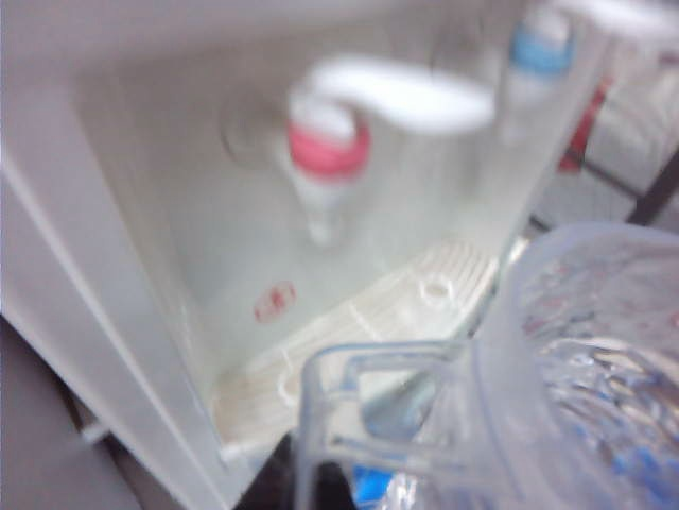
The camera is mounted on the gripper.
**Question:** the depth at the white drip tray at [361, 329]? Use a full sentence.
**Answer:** In this image, the depth of the white drip tray at [361, 329] is roughly 321 mm.

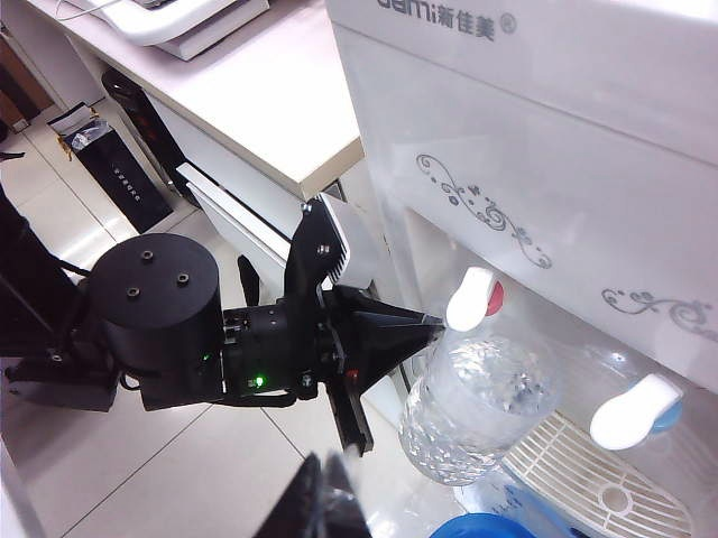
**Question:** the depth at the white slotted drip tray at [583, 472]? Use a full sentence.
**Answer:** In this image, the depth of the white slotted drip tray at [583, 472] is roughly 408 mm.

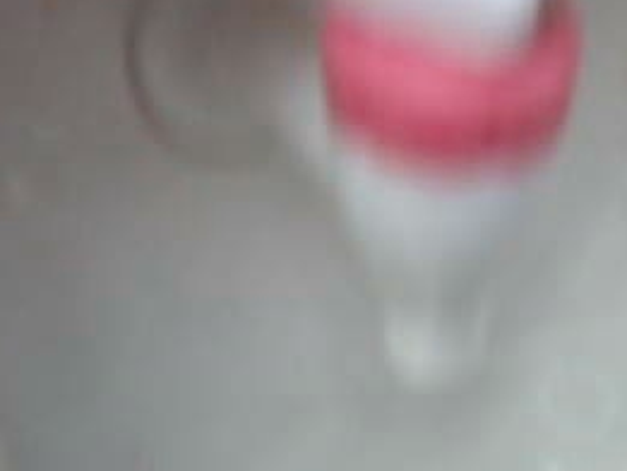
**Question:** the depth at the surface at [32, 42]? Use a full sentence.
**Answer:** In this image, the depth of the surface at [32, 42] is roughly 130 mm.

